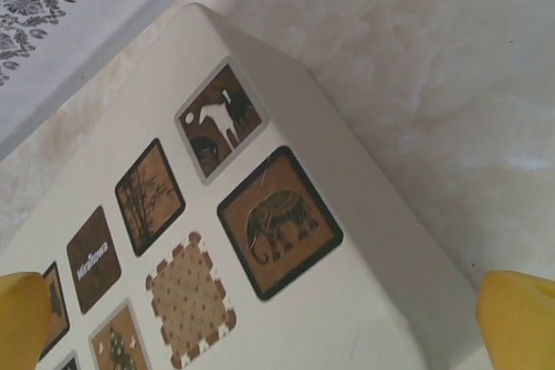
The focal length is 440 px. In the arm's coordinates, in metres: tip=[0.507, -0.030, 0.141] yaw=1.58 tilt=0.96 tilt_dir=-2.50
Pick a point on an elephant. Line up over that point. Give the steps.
Elephant: pixel (284, 207)
Spot straight below the gripper: (359, 281)
Error right in the image ~ -0.025 m
Error up in the image ~ 0.022 m
Image right, in the arm's axes = (cos(yaw), sin(yaw)) = (cos(1.58), sin(1.58)) = (-0.009, 1.000)
Image up, in the arm's axes = (-sin(yaw), cos(yaw)) = (-1.000, -0.009)
Move = error right * image right + error up * image up = -0.025 * (-0.009, 1.000) + 0.022 * (-1.000, -0.009) = (-0.022, -0.025) m
New position = tip + move = (0.507, -0.030) + (-0.022, -0.025) = (0.485, -0.055) m
Length of the move = sqrt((-0.022)**2 + (-0.025)**2) = 0.033 m
Lined up already (within 0.02 m)? 0.033 >= 0.02, so no
